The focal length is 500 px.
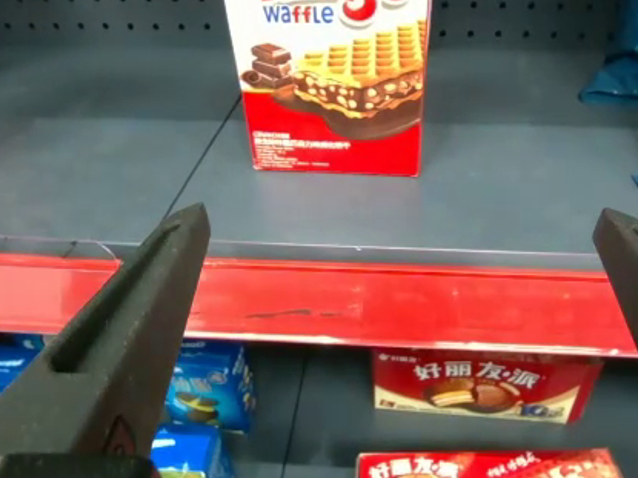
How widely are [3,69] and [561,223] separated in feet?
1.594

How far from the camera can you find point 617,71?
361 mm

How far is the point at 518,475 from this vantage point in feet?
1.505

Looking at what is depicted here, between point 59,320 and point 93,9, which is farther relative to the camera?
point 93,9

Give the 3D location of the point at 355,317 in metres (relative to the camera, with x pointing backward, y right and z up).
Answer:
(-0.250, 0.019, -0.039)

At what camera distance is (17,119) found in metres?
0.395

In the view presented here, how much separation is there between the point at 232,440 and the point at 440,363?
0.271 m

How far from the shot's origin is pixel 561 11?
44.8cm

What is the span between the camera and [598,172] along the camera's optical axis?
28.6 cm

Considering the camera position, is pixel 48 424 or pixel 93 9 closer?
pixel 48 424

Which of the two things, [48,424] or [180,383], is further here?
[180,383]

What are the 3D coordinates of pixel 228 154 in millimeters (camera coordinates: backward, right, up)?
(-334, -58, 55)

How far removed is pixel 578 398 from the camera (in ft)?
1.891

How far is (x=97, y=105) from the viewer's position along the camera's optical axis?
407mm

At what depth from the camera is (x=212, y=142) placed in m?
0.349

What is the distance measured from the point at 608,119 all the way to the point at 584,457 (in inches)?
12.92

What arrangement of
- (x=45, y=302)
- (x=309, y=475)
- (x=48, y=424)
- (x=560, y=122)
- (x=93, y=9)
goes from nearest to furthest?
1. (x=48, y=424)
2. (x=45, y=302)
3. (x=560, y=122)
4. (x=93, y=9)
5. (x=309, y=475)

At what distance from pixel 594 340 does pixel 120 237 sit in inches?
9.56

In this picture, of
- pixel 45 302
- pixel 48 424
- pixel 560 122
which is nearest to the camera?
pixel 48 424

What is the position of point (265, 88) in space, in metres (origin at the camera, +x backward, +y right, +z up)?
(-0.286, -0.029, 0.084)

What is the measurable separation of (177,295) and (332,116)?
20.5cm

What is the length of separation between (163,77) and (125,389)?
16.28 inches

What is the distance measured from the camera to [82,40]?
526 millimetres
